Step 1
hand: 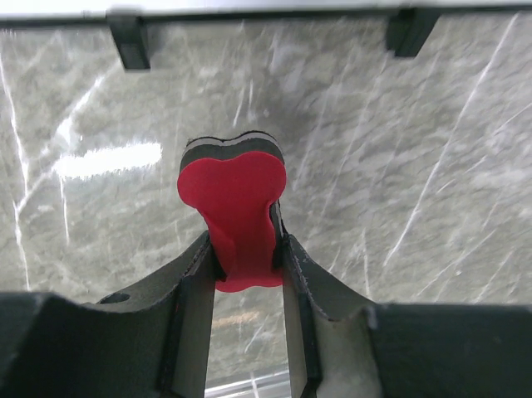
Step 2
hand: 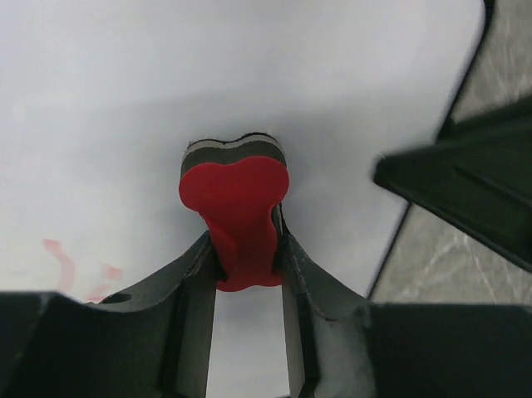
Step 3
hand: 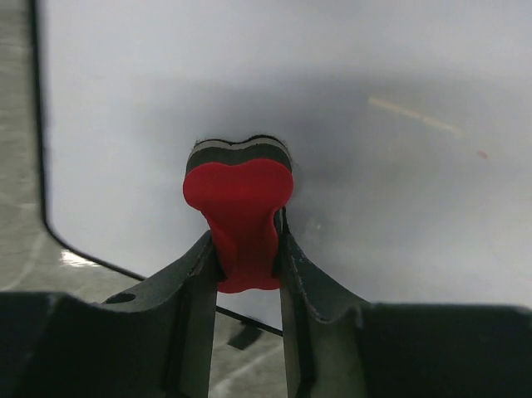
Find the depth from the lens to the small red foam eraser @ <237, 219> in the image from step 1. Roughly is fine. The small red foam eraser @ <237, 219> in the image from step 1 appears at a camera distance of 12cm.
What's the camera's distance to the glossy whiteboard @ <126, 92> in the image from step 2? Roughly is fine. Looking through the camera, the glossy whiteboard @ <126, 92> in the image from step 2 is about 11cm away.
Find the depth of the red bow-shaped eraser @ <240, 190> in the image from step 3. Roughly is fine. The z-distance from the camera to the red bow-shaped eraser @ <240, 190> in the image from step 3 is 11cm.
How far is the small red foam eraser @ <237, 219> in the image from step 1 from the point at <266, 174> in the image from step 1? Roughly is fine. In the real scene, the small red foam eraser @ <237, 219> in the image from step 1 and the point at <266, 174> in the image from step 1 are separated by 2cm, point to point.
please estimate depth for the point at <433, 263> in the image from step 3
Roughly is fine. The distance from the camera to the point at <433, 263> in the image from step 3 is 17cm.
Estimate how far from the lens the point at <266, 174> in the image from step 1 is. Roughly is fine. Along the camera's viewing axis, the point at <266, 174> in the image from step 1 is 11cm out.
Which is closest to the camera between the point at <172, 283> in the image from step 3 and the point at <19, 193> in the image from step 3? Measured from the camera, the closer of the point at <172, 283> in the image from step 3 and the point at <19, 193> in the image from step 3 is the point at <172, 283> in the image from step 3.
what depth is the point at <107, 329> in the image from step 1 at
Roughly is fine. Relative to the camera, the point at <107, 329> in the image from step 1 sits at a depth of 5cm.
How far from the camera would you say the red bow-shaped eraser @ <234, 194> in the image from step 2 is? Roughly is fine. Along the camera's viewing axis, the red bow-shaped eraser @ <234, 194> in the image from step 2 is 11cm out.
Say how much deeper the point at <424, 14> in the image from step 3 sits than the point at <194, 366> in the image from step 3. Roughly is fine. The range offset of the point at <424, 14> in the image from step 3 beyond the point at <194, 366> in the image from step 3 is 5cm.
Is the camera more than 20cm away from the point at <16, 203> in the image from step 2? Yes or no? No.
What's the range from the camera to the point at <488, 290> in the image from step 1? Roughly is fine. The range from the camera to the point at <488, 290> in the image from step 1 is 33cm.
